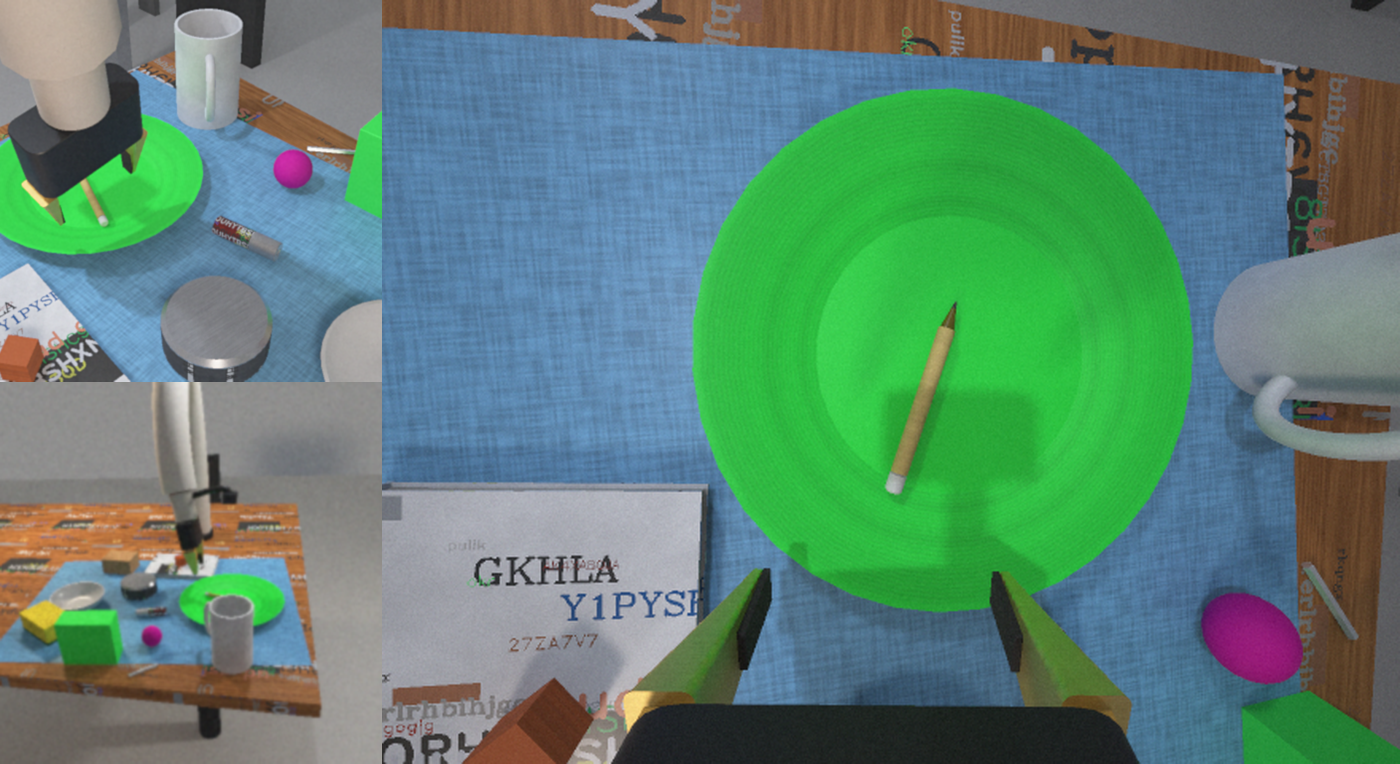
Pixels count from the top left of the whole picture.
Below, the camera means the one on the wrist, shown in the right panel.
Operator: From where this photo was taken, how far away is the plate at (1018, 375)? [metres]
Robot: 0.217 m
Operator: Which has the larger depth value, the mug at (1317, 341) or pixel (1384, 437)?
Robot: the mug at (1317, 341)
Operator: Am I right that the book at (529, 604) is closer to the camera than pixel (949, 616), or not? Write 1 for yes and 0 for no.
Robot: 1
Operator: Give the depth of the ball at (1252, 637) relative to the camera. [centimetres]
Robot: 21.2 cm
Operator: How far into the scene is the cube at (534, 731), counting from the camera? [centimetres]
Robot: 15.8 cm
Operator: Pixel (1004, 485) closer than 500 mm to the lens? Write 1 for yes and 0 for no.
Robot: 1
